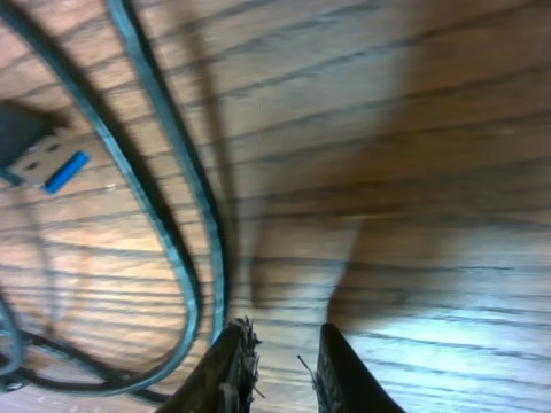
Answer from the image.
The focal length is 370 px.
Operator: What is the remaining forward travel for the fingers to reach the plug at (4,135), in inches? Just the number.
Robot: 0.5
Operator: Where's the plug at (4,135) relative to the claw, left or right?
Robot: left
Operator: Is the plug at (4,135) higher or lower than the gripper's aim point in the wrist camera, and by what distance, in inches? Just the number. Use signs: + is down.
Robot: -2.0
